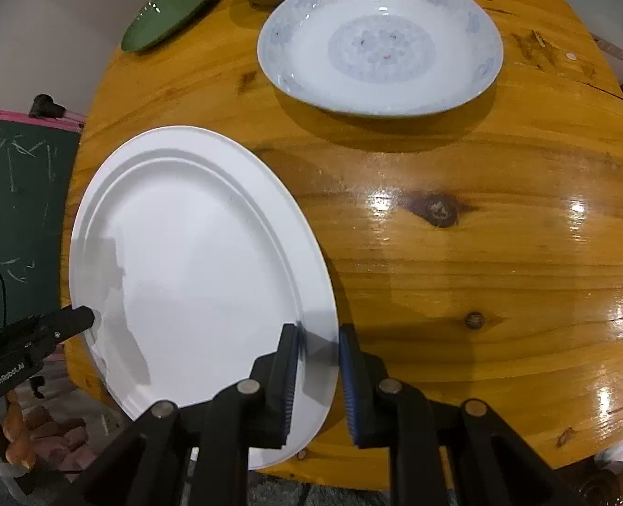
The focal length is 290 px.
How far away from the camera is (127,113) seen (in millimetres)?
251

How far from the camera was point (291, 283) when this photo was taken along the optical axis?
4.83 inches

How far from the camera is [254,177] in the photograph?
0.127 meters

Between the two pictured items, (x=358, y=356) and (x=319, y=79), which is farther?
(x=319, y=79)

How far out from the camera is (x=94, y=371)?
235 millimetres

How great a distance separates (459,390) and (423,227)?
0.348 feet

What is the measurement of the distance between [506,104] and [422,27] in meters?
0.092

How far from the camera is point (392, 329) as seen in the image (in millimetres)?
161

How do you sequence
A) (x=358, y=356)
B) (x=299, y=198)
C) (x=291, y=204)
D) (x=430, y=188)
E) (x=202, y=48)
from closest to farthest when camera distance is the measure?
(x=358, y=356)
(x=291, y=204)
(x=430, y=188)
(x=299, y=198)
(x=202, y=48)

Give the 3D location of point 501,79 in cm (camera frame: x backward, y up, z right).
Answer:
(-14.9, 13.3, 14.4)

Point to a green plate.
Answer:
(162, 17)

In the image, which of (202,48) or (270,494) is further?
(202,48)

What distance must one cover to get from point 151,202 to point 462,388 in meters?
0.235

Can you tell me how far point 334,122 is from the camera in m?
0.181

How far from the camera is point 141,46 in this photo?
0.802 feet

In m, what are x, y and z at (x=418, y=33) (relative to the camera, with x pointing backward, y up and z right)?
(-0.161, 0.173, 0.083)

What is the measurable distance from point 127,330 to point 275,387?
16.2cm

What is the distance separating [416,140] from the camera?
0.165 metres

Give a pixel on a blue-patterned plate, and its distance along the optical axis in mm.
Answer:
(378, 41), 170 mm
